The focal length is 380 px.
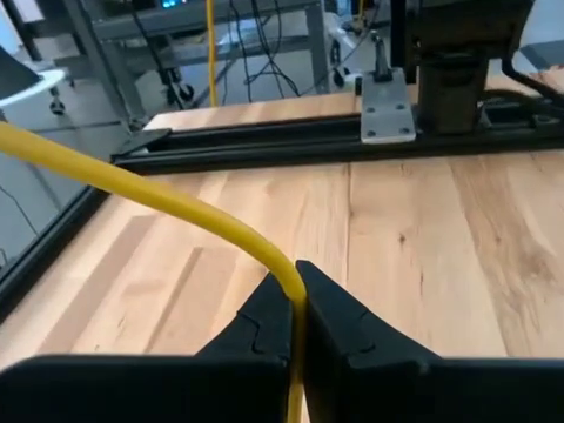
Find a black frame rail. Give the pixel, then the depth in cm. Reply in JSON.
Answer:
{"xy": [268, 139], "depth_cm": 43.5}

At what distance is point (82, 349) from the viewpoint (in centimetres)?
26.0

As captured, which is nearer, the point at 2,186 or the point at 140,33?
the point at 140,33

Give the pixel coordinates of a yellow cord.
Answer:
(284, 282)

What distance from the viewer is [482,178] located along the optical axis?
0.336 m

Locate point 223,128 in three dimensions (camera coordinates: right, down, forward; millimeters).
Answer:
(-72, -102, 465)

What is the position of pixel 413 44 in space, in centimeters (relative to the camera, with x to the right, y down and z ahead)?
(10.7, -13.8, 31.9)

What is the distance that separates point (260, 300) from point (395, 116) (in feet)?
1.185

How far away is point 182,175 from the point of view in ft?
1.405

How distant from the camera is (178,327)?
0.262 metres

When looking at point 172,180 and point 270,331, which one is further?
point 172,180

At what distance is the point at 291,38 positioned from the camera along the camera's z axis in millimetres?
1876

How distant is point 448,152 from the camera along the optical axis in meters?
0.367

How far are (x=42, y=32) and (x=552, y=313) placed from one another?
11.678ft

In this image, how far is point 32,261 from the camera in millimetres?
325

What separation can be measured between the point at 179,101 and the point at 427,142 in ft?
8.693

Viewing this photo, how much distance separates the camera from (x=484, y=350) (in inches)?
8.51

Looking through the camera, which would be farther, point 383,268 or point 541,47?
point 541,47

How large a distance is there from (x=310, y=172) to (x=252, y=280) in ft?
0.483
